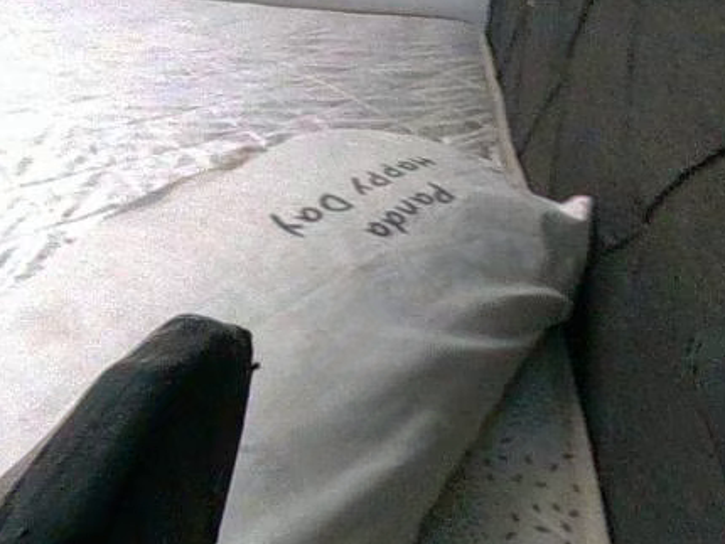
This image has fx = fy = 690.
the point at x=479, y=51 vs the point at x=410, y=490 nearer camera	point at x=410, y=490
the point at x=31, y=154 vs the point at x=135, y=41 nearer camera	point at x=31, y=154
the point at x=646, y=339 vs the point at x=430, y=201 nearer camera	point at x=646, y=339
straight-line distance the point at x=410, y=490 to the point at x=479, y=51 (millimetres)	954
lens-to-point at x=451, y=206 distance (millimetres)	487
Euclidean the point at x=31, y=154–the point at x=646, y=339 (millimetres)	717
